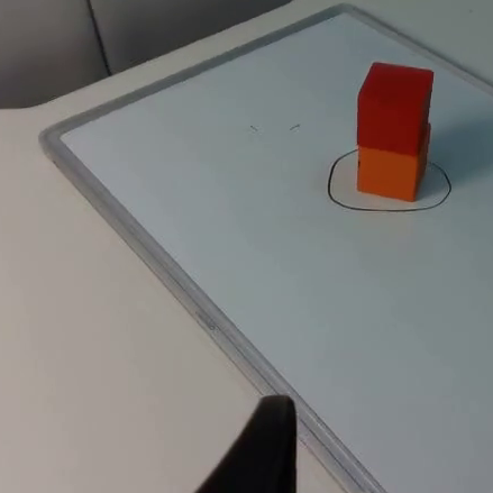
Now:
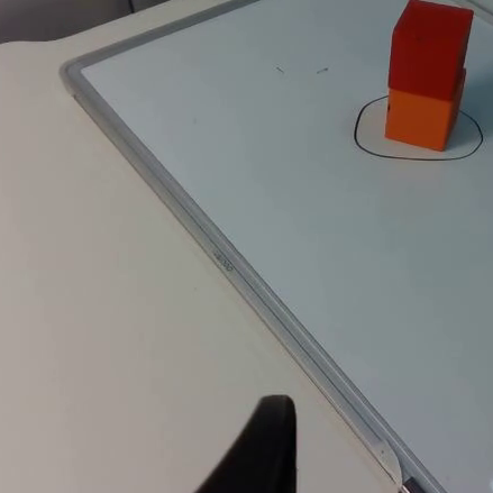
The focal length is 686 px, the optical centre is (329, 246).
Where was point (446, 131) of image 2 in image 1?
[415, 184]
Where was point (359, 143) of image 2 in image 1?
[333, 197]
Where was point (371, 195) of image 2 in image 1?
[346, 249]
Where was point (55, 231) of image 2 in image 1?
[40, 300]
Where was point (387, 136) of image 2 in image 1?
[360, 189]
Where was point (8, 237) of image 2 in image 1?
out of view
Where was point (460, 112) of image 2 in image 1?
[428, 163]
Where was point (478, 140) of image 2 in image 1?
[447, 190]
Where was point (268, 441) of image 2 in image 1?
on the gripper
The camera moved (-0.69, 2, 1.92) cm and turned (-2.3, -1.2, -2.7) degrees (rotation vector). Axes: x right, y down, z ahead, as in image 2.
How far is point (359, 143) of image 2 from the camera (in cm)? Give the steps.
In image 1: (333, 197)
Lens distortion: small
Without the rotation = (333, 197) rotated by (2.3, 1.2, 2.7) degrees = (350, 170)
Disparity in y = 170 - 143 = 27 px
Pixels from centre = 170 - 246 = -76 px
Depth = (focal length * move down - pixels from centre * move ahead) / disparity = (686 * 2 - (-76) * 1.92) / 27 = (1372 - (-145.92)) / 27 = 1517.92 / 27 = 56.2 cm
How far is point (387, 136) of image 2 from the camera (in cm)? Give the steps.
In image 1: (360, 189)
Lens distortion: small
Without the rotation = (360, 189) rotated by (2.3, 1.2, 2.7) degrees = (378, 163)
Disparity in y = 163 - 136 = 27 px
Pixels from centre = 163 - 246 = -83 px
Depth = (focal length * move down - pixels from centre * move ahead) / disparity = (686 * 2 - (-83) * 1.92) / 27 = (1372 - (-159.36)) / 27 = 1531.36 / 27 = 56.7 cm
